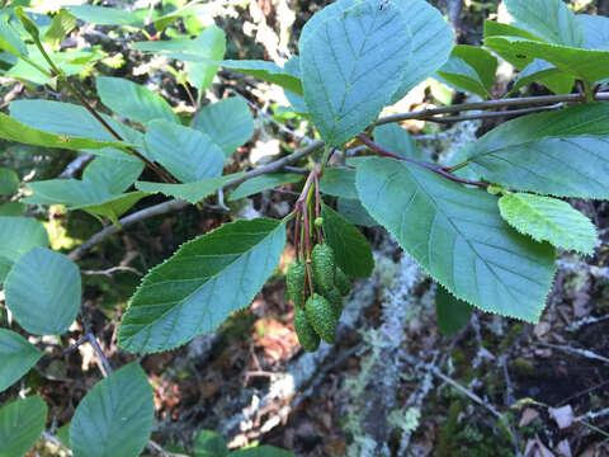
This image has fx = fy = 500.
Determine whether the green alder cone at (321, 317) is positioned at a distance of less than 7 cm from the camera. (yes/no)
No
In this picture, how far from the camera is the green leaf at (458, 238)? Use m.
Maybe 0.152 m.
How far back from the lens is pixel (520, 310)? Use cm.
I'd say 14.0 cm.
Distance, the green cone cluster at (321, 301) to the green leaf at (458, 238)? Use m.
Looks like 0.049 m.
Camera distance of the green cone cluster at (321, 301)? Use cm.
Roughly 17.0 cm.
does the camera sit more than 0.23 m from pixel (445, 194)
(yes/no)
No
